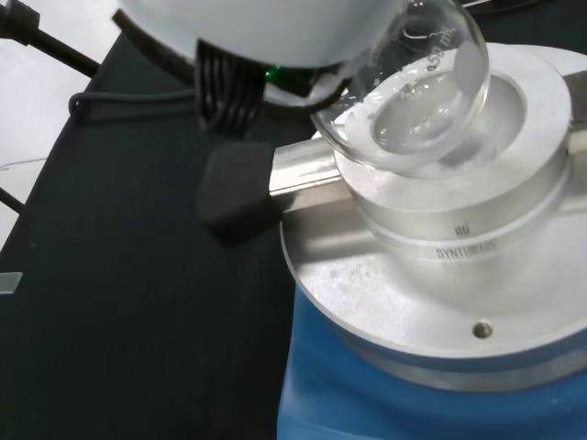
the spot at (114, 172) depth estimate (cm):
45.4
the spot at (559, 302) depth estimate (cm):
16.7
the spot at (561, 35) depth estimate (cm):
36.7
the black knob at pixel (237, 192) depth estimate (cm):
21.2
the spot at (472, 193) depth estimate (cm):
16.8
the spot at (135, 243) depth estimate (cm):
39.5
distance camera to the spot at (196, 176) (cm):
41.4
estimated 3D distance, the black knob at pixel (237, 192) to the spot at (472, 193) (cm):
8.7
